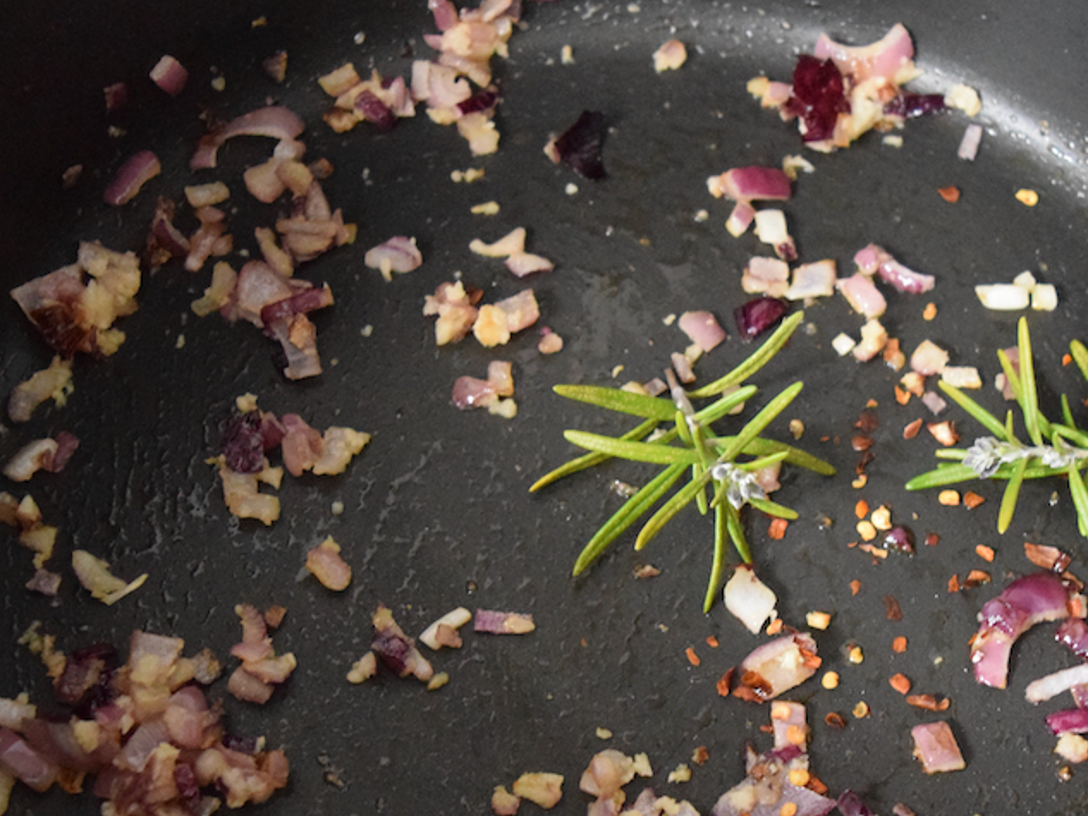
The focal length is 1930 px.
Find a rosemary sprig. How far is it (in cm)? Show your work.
Location: (690, 459)
Edges: (574, 560), (800, 392)
Span in pixels = √((800 - 574)² + (560 - 392)²) = 282 px
Physical span ≈ 4.5 cm
Distance = focal length × physical span / span in pixels = 1930 × 4.5 / 282 = 30.8 cm
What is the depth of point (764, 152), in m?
0.347
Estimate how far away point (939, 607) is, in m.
0.309
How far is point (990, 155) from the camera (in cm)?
35.1
